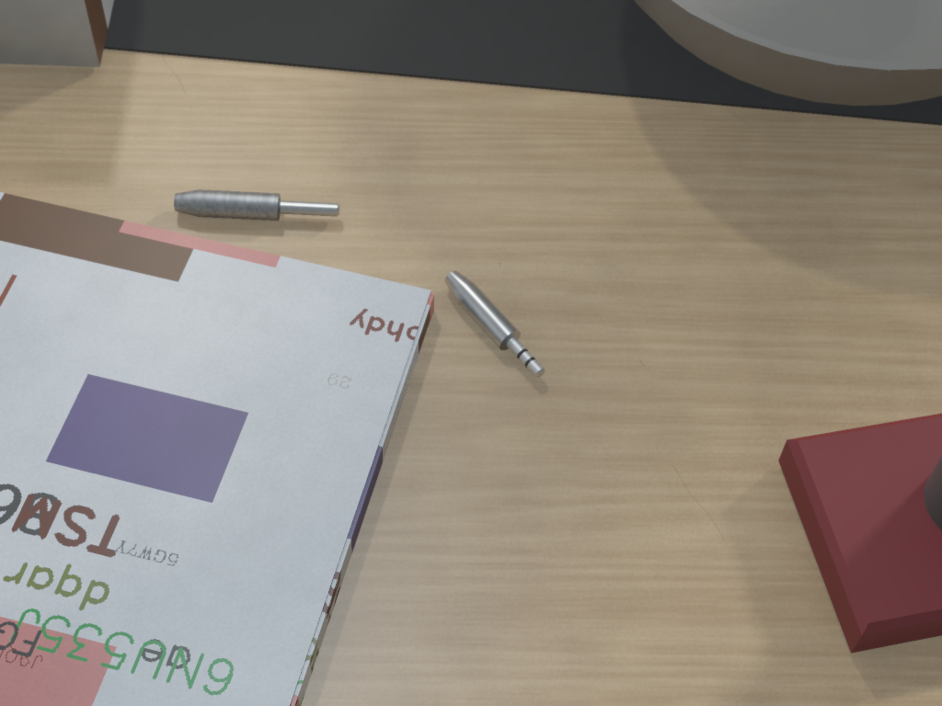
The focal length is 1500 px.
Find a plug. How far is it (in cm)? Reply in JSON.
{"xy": [246, 205], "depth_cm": 44.4}
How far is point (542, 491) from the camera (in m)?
0.401
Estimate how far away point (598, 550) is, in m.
0.392
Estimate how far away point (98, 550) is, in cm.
37.7
